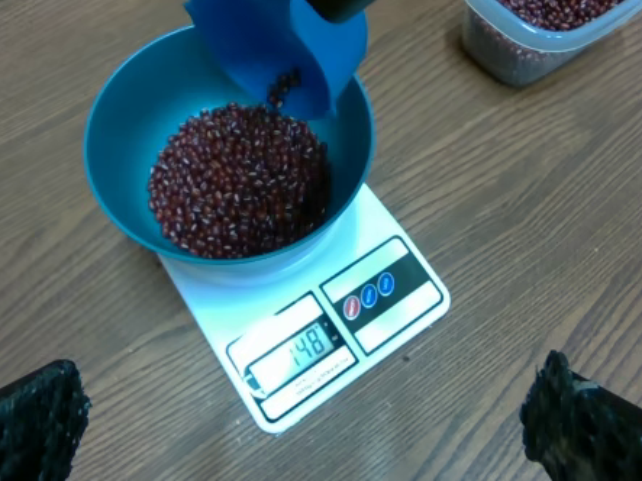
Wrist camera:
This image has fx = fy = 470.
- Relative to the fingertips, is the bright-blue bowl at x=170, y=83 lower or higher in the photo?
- Higher.
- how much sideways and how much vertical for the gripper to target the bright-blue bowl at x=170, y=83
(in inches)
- 3.8 in left and 0.6 in up.
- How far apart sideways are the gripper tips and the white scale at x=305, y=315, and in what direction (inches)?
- 0.2 in left.
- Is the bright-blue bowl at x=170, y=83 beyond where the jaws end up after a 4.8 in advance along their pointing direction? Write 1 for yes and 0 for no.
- 1
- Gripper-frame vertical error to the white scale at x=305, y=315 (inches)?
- 4.7 in down.
